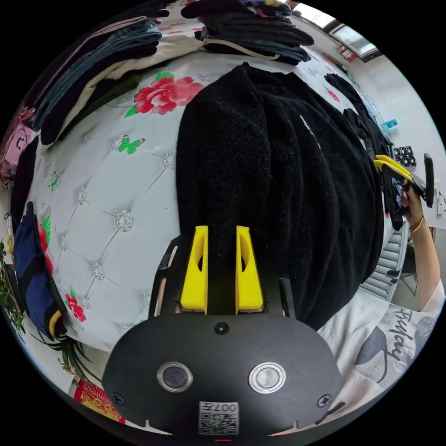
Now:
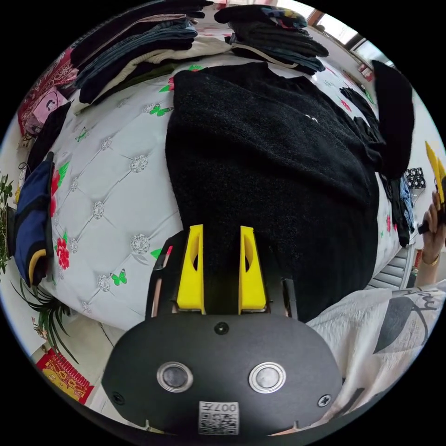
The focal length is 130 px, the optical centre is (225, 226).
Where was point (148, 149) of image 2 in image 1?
[129, 202]
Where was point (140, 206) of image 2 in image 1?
[140, 267]
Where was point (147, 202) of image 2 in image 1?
[146, 262]
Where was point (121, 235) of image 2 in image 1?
[130, 294]
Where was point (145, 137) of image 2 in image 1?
[121, 186]
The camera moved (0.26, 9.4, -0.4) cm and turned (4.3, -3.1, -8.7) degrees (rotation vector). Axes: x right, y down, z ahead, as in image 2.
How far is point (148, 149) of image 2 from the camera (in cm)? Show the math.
Match in image 1: (129, 202)
Lens distortion: too large to triangulate
Depth ≈ 19.1 cm
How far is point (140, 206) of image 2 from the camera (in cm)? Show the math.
Match in image 1: (140, 267)
Lens distortion: too large to triangulate
Depth ≈ 19.1 cm
